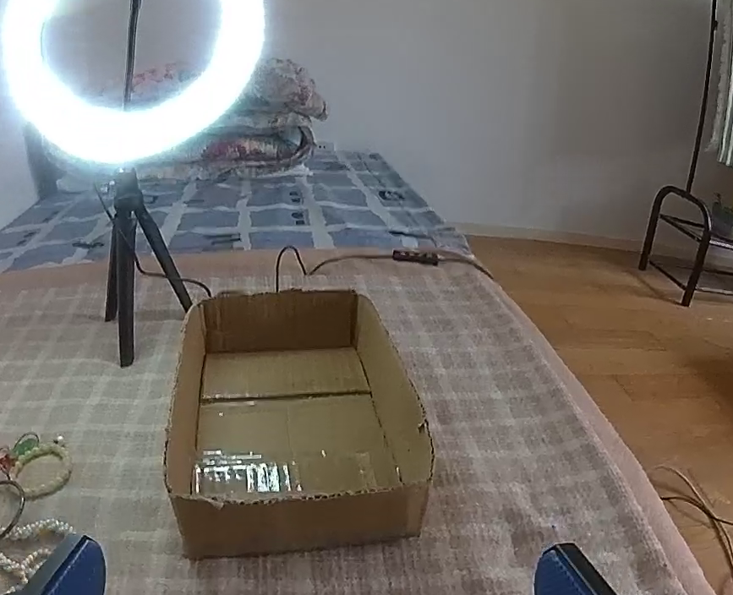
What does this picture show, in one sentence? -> It shows an empty cardboard box on a checked blanket in a room with a wooden floor, with a glowing ring light on a tripod and some beaded jewelry nearby.
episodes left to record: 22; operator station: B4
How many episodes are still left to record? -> There are 22 episodes left to record.
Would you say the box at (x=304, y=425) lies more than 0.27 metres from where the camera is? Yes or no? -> Yes
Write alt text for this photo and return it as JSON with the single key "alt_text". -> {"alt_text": "An open, empty cardboard box on a checked blanket, with a lit ring light on a tripod behind it and beaded jewelry to the left."}
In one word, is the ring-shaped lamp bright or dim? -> Bright
